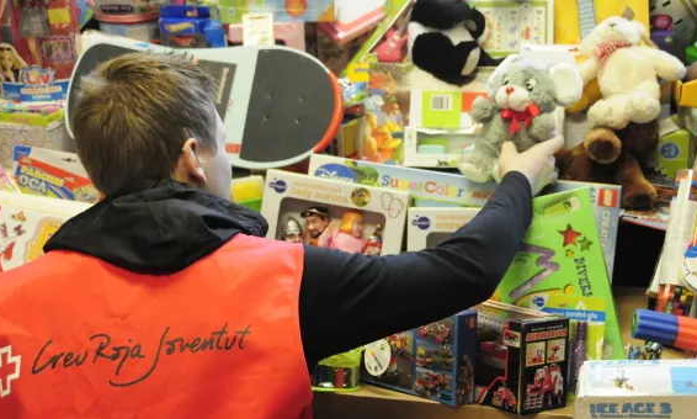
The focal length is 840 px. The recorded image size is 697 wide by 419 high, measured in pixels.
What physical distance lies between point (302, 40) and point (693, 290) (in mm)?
1042

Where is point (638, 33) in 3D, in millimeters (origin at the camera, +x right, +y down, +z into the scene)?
(560, -339, 1624)

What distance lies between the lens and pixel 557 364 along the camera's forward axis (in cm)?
126

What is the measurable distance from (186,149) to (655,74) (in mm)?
966

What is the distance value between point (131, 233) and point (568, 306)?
2.39 feet

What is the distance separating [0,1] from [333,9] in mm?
782

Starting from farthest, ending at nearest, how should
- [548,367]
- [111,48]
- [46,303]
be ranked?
[111,48] → [548,367] → [46,303]

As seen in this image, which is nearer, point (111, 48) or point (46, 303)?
point (46, 303)

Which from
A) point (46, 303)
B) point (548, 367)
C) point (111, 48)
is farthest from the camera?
point (111, 48)

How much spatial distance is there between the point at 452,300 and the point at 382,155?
0.80 metres

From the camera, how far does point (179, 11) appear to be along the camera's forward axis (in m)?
2.01

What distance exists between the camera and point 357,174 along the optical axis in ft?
5.24

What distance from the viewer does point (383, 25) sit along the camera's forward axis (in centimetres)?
193

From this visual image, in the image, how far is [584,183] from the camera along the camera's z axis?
1.49 meters

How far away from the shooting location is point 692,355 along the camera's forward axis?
4.03 ft

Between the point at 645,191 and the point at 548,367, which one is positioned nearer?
the point at 548,367

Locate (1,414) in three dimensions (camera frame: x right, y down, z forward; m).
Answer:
(-0.40, 0.23, 0.97)

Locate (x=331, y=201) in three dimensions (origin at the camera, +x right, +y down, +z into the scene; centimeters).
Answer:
(-3, -1, 156)

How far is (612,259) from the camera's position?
146 centimetres

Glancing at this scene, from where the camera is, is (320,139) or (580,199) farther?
(320,139)

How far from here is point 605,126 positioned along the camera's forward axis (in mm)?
1574

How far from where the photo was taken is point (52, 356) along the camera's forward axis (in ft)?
3.15

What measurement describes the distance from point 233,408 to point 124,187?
29 cm
